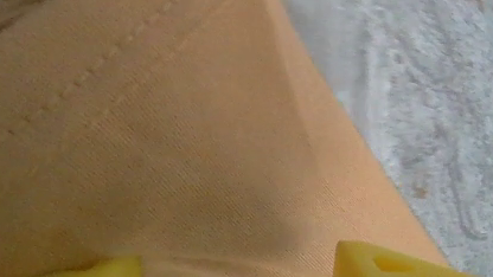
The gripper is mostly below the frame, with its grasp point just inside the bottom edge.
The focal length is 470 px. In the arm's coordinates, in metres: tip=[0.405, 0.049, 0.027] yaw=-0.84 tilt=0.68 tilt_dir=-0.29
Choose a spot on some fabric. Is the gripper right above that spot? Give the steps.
Fabric: pixel (91, 85)
Going straight down, the gripper lands at: (207, 251)
Gap right in the picture ≈ -0.025 m
Gap up in the picture ≈ 0.038 m
Picture right, in the arm's axes = (cos(yaw), sin(yaw)) = (cos(-0.84), sin(-0.84)) = (0.667, -0.745)
Picture up, in the arm's axes = (-sin(yaw), cos(yaw)) = (0.745, 0.667)
Move = gap right × picture right + gap up × picture up = -0.025 × (0.667, -0.745) + 0.038 × (0.745, 0.667) = (0.012, 0.044) m
New position = tip + move = (0.405, 0.049) + (0.012, 0.044) = (0.417, 0.093) m
Length of the move = √(0.012² + 0.044²) = 0.046 m
Lined up (within 0.02 m)? 0.046 ≥ 0.02, so no
